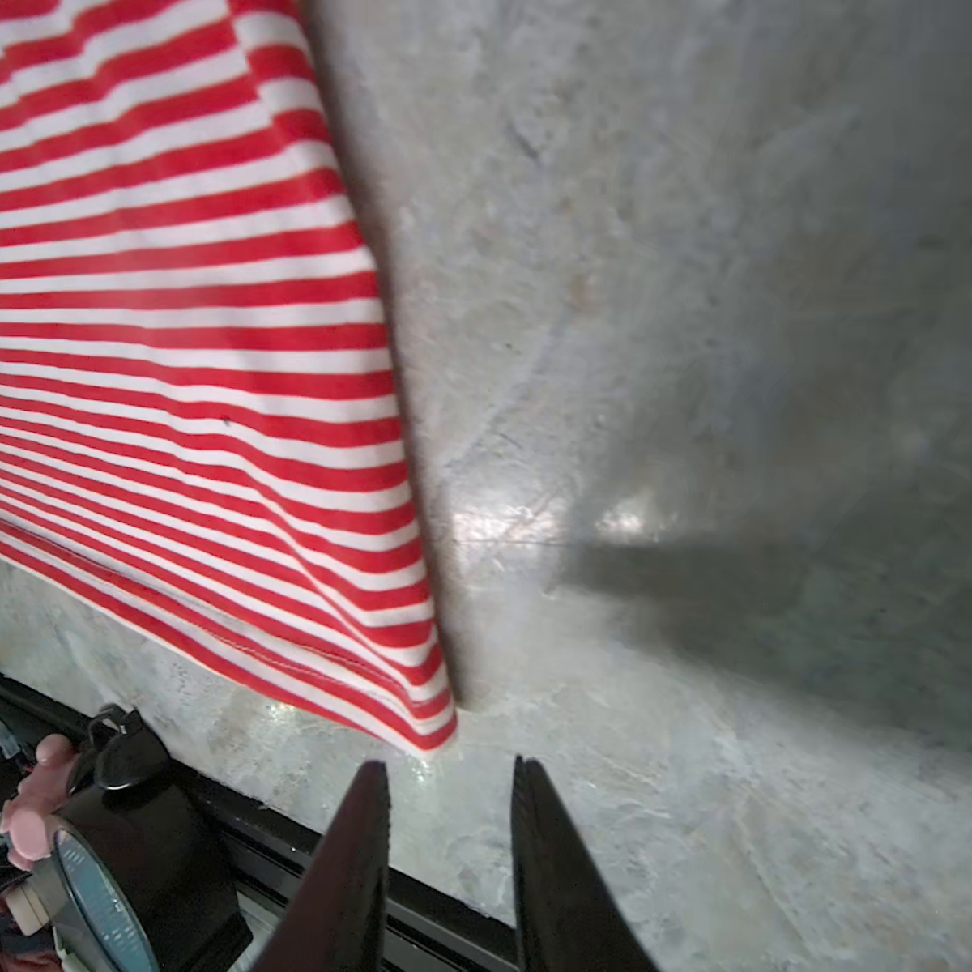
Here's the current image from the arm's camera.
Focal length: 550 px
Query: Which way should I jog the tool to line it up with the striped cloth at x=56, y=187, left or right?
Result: Left.
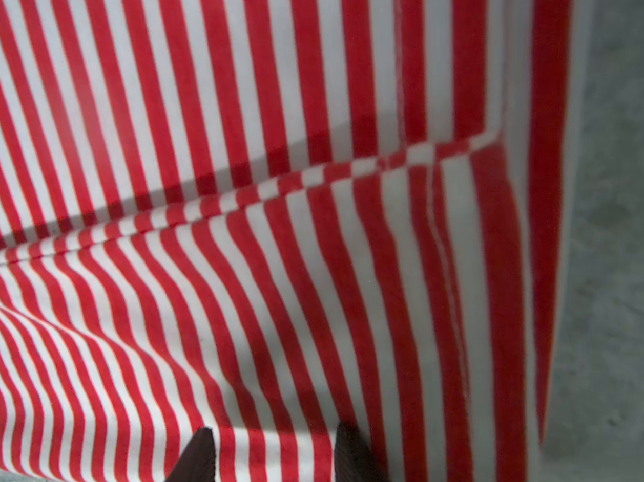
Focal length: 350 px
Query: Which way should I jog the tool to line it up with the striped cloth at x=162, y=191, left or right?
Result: Left.
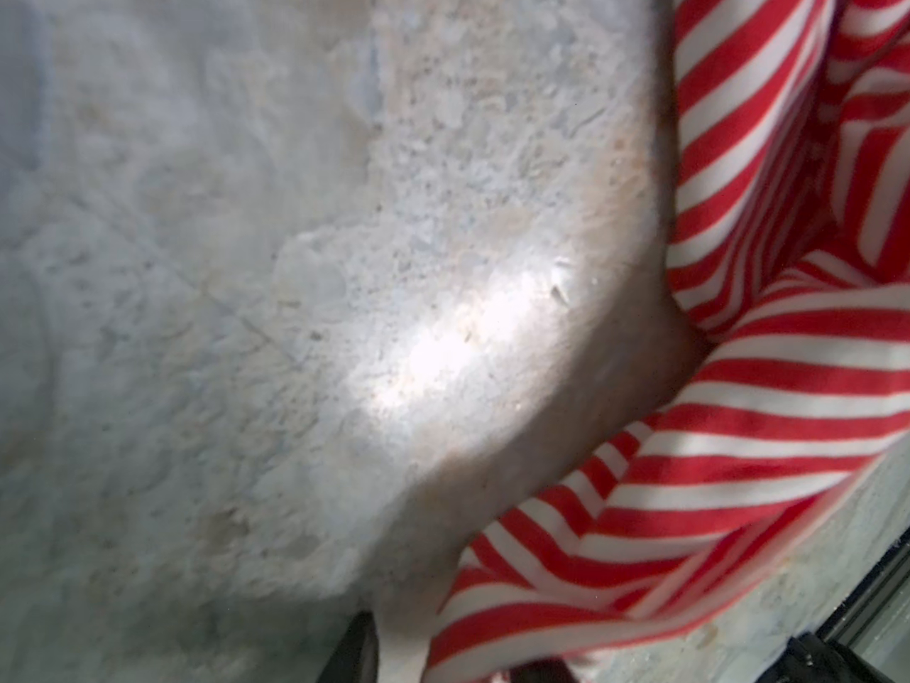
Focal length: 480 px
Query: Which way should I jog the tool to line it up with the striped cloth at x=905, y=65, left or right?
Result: Right.
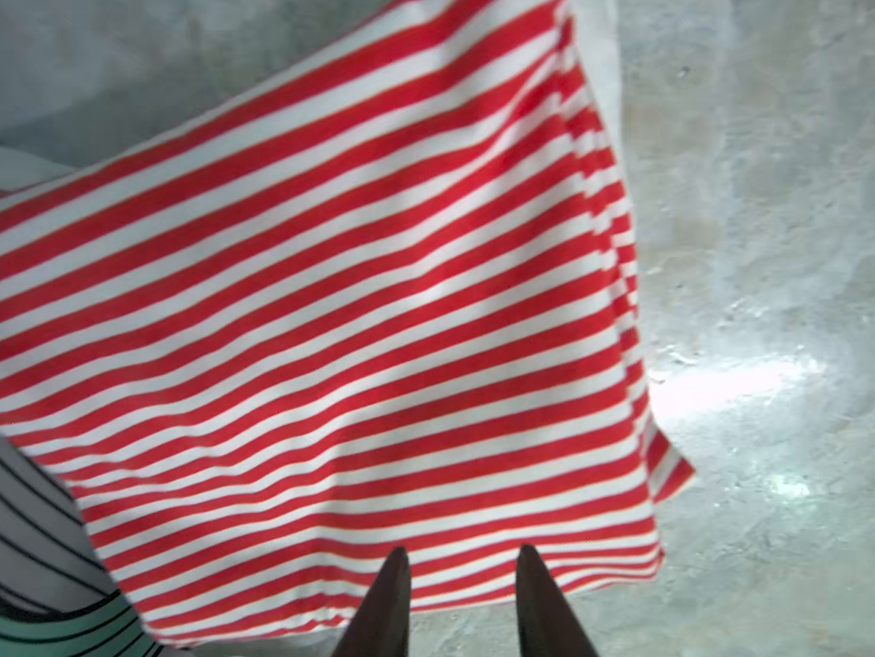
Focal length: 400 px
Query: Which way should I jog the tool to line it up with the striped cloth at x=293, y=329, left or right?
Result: Left.
